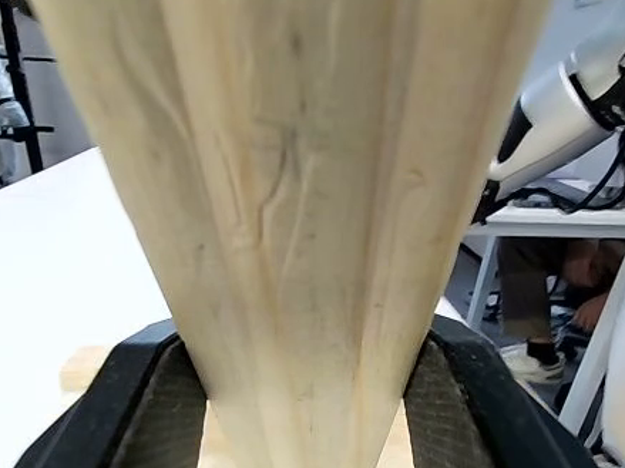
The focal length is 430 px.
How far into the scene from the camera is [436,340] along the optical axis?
2.97 inches

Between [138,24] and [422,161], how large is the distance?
0.032 metres

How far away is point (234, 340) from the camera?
6.9cm

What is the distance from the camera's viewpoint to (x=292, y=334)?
67mm

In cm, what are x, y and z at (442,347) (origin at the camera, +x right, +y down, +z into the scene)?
(2.2, 2.0, 7.3)

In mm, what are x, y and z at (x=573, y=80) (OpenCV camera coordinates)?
(185, -108, 324)

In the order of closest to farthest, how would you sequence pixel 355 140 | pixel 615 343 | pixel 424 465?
pixel 355 140
pixel 424 465
pixel 615 343

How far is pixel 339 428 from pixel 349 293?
4.0 centimetres

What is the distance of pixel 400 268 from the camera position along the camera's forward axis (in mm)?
60

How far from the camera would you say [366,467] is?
0.102 m

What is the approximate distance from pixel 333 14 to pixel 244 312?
0.041 m

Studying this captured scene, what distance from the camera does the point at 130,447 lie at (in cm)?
5.6

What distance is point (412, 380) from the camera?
0.085 metres

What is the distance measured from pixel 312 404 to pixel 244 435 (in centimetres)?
2.3

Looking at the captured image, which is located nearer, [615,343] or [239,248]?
[239,248]

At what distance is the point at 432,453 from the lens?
72 mm

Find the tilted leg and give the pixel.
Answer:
(282, 169)

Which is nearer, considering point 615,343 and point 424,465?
point 424,465
